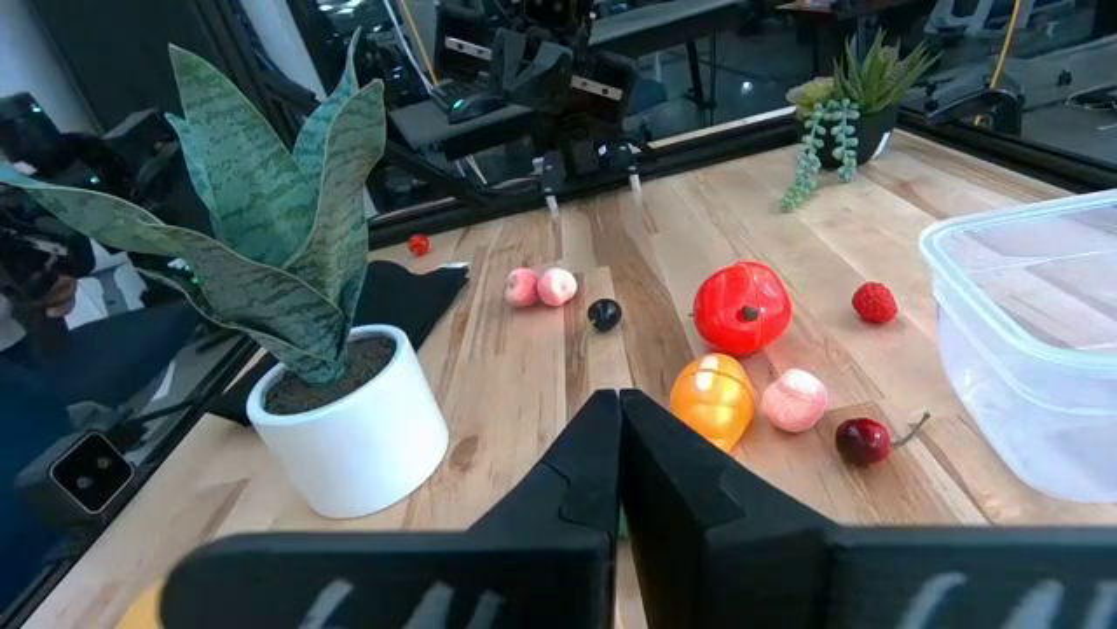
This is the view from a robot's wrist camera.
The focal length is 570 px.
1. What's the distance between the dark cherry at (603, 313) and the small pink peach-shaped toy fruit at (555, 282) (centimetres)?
6.8 centimetres
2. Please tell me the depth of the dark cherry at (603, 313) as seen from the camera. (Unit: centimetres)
42.9 centimetres
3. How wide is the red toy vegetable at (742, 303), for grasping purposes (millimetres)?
59 millimetres
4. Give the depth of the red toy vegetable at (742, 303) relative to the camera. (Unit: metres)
0.346 metres
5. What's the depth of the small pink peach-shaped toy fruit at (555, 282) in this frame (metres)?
0.480 metres
